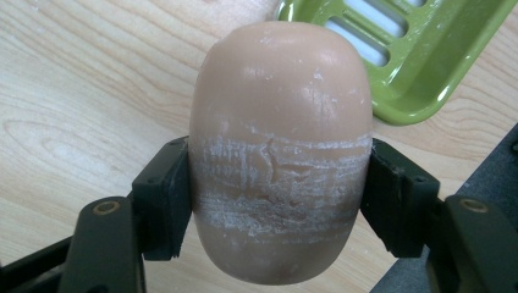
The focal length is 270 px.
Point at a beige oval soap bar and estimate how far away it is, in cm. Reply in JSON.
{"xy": [279, 139], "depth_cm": 6.9}
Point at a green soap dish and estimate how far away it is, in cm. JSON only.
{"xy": [423, 38], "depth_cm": 14.8}
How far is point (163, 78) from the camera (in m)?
0.151
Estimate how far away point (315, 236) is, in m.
0.079
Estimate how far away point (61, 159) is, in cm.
16.0
